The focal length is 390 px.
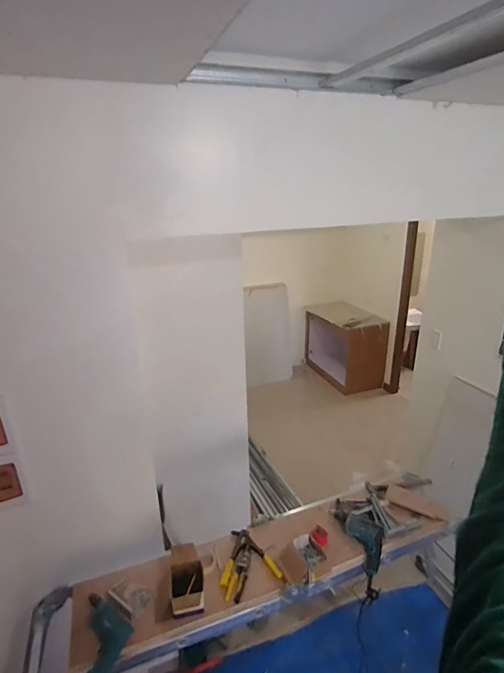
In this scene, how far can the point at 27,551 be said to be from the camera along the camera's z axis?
1442mm

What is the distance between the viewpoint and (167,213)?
1494mm

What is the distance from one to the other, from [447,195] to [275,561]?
166.4cm

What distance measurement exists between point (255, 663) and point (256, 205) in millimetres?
2196

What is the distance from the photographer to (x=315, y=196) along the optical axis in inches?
64.76

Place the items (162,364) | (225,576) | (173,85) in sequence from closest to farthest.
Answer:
1. (173,85)
2. (225,576)
3. (162,364)

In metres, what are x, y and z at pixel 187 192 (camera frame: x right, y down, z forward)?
(-0.243, -0.544, 1.469)

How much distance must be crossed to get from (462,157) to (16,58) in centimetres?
159.6

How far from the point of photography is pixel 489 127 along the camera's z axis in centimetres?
152.3

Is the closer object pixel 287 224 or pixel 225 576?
pixel 225 576

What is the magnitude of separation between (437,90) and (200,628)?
6.658 ft

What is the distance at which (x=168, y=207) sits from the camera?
1.487m

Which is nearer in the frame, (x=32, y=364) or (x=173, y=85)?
(x=173, y=85)

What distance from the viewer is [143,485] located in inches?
65.45

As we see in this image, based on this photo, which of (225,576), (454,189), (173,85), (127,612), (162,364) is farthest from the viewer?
(162,364)

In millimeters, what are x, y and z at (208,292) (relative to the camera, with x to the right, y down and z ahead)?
(-228, -230, 2045)

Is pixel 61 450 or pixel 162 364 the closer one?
pixel 61 450

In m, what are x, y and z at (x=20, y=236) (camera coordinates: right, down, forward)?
(-0.766, -0.331, 1.289)

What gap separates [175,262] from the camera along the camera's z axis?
71.90 inches

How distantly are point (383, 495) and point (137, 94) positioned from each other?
1787mm

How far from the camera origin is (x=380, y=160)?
1.572 metres

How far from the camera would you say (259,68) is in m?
1.188

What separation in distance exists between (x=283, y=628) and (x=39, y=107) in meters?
2.604
